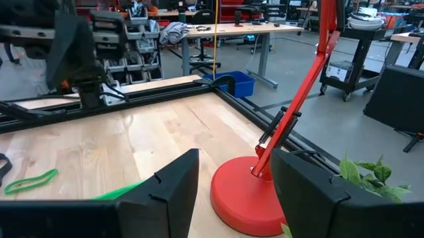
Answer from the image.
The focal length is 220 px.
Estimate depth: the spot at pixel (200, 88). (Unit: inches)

About 27.8 inches from the camera.

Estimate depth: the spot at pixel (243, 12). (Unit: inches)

About 137.4 inches from the camera.

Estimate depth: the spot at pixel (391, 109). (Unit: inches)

About 81.3 inches from the camera.

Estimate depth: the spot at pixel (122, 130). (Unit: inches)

About 20.4 inches from the camera.

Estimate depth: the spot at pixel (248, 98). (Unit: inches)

About 101.8 inches from the camera.

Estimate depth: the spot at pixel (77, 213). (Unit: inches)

About 1.4 inches from the camera.

